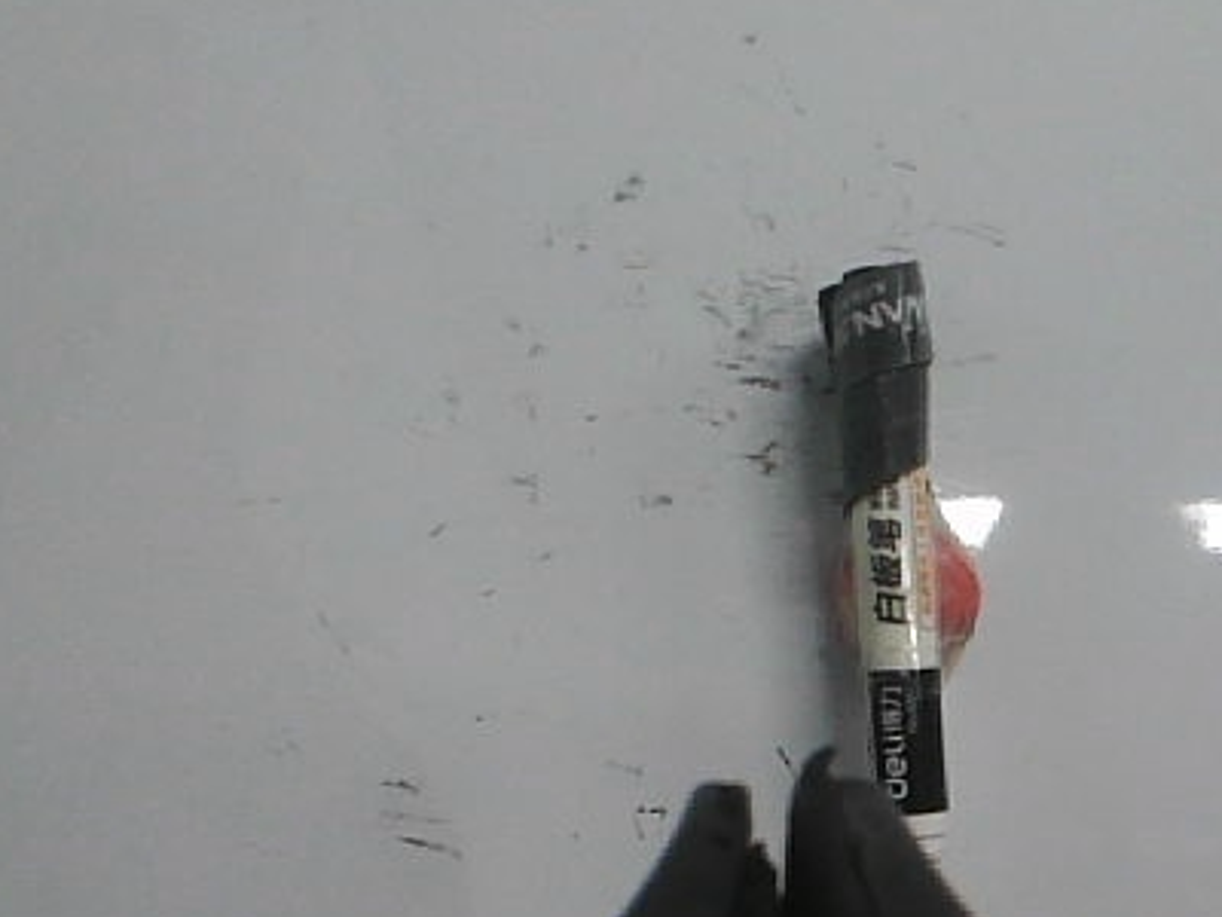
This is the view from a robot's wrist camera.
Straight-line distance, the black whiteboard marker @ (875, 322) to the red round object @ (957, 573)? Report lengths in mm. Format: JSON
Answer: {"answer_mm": 54}
